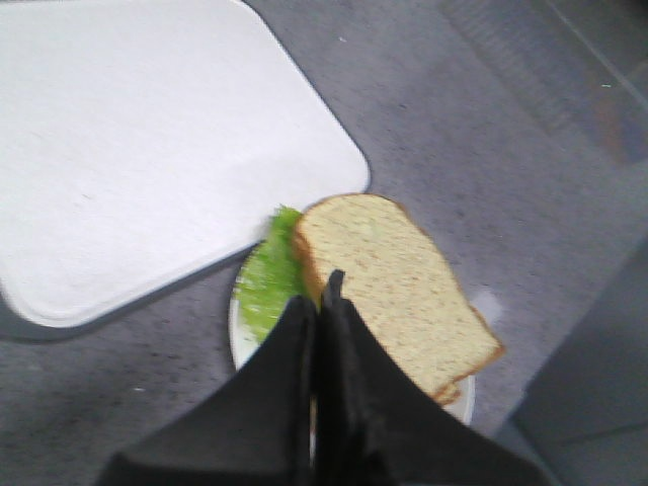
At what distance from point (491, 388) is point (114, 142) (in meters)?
0.343

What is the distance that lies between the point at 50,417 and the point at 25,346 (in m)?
0.041

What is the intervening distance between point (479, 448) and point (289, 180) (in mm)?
355

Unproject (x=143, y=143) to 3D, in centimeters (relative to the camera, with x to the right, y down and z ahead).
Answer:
(-13.4, -5.7, 36.8)

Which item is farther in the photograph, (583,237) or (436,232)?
(583,237)

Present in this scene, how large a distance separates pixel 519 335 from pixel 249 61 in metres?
0.348

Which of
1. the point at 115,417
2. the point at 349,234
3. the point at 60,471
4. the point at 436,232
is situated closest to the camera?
the point at 60,471

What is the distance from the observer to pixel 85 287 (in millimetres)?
298

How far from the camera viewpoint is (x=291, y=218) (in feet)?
1.165

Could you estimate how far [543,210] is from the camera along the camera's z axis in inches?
21.80

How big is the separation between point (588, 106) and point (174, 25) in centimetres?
60.1

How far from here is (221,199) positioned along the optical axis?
37.1 cm

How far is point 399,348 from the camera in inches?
11.88

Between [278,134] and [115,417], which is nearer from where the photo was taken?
[115,417]

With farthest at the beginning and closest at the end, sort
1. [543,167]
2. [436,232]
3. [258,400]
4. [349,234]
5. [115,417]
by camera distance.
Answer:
1. [543,167]
2. [436,232]
3. [349,234]
4. [115,417]
5. [258,400]

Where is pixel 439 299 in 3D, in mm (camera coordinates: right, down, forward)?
(78, 54, 339)

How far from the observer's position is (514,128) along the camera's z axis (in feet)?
2.034

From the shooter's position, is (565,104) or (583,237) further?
(565,104)

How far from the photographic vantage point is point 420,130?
21.04 inches

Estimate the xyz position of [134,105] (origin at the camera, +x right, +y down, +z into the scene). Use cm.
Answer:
(-14.6, -8.8, 38.2)

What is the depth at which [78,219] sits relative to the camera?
31.8 centimetres

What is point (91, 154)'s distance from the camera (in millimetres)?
345

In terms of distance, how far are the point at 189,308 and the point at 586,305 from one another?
392 mm
